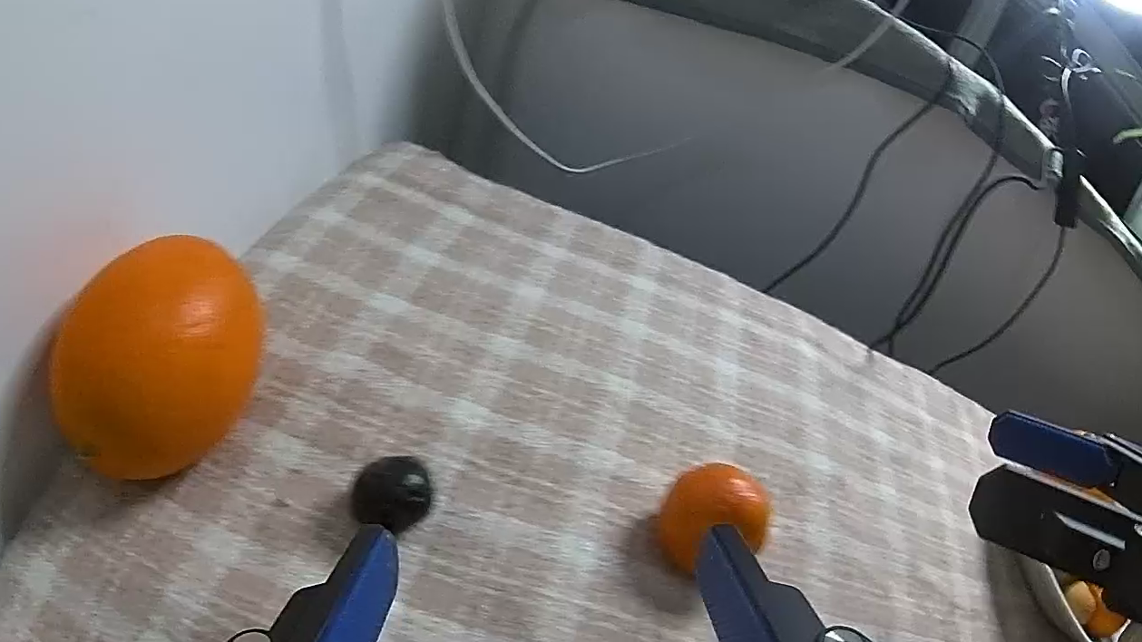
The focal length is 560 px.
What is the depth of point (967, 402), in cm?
32.2
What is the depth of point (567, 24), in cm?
35.0
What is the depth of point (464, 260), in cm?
24.5
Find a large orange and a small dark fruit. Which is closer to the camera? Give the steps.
Large orange: pixel (161, 340), depth ≈ 11.6 cm
Small dark fruit: pixel (392, 496), depth ≈ 14.6 cm
Compare the depths: 11.6 < 14.6
Closer: large orange
